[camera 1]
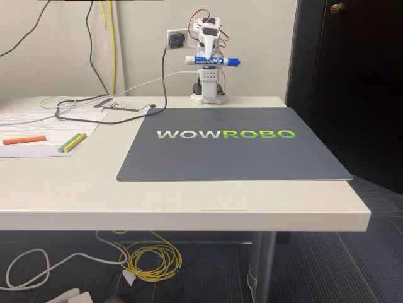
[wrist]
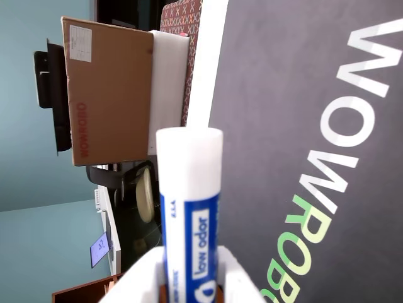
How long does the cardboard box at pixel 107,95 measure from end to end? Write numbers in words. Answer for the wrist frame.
four hundred eleven millimetres

